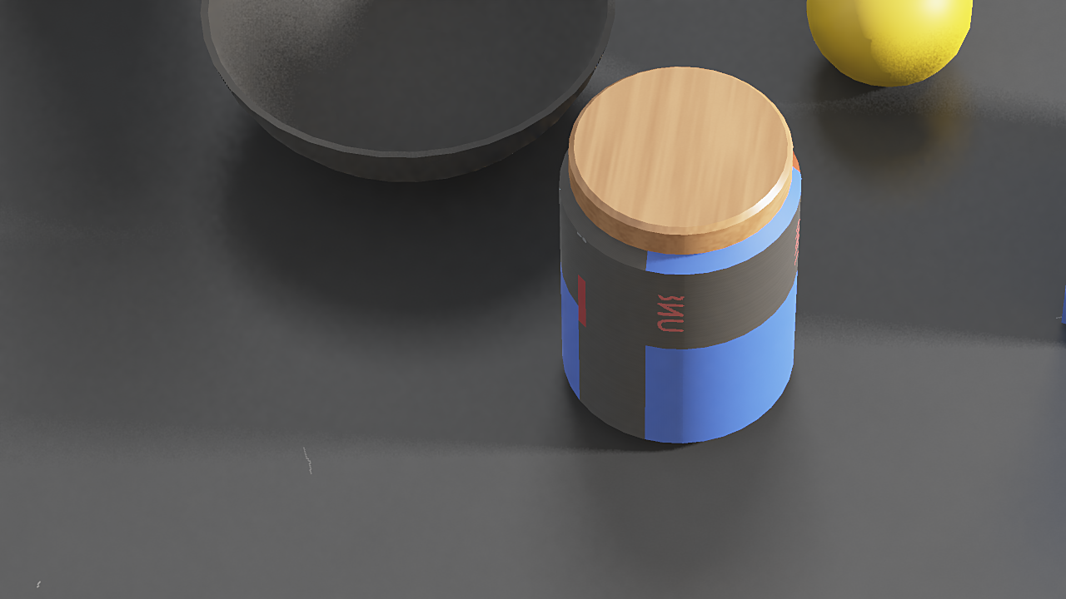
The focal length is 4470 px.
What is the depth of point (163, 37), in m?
1.838
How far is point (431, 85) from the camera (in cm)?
181.4
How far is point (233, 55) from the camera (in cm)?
178.5
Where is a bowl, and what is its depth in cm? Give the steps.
Location: (406, 76)
Edge pixels: (231, 91), (581, 91)
Apparent size = 581 - 231 = 350 px
Actual size ≈ 13.7 cm
Distance = focal length · actual size / apparent size = 4470 · 13.7 / 350 = 175.0 cm
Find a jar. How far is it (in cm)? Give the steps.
Location: (679, 254)
Edge pixels: (679, 66), (679, 443)
Apparent size = 443 - 66 = 377 px
Actual size ≈ 14.5 cm
Distance = focal length · actual size / apparent size = 4470 · 14.5 / 377 = 171.9 cm
